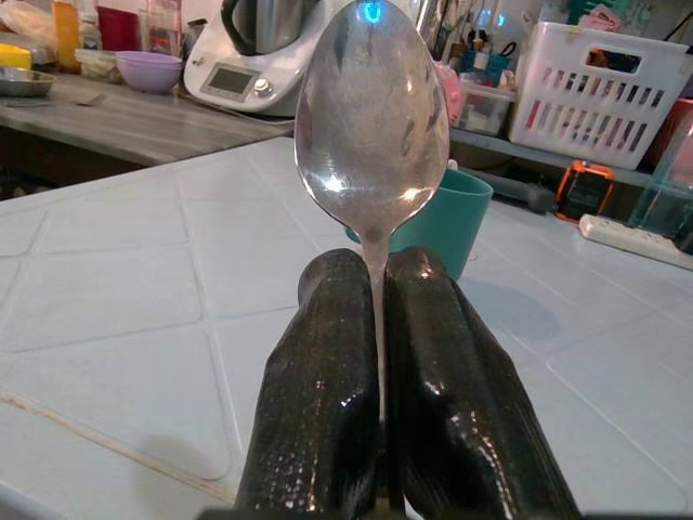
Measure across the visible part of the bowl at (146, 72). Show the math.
Physical span ~ 6.7 cm
Edge pixels: (142, 90), (149, 61)
Span in pixels = sqrt((149 - 142)**2 + (90 - 61)**2) = 30 px
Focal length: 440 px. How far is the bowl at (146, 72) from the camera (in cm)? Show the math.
Distance from the camera = focal length * physical span / span in pixels = 440 * 6.7 / 30 = 98.3 cm
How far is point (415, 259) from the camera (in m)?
0.09
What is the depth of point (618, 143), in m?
0.73
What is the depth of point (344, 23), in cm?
11.6
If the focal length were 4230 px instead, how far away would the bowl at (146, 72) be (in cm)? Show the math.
Distance from the camera = focal length * physical span / span in pixels = 4230 * 6.7 / 30 = 944.7 cm
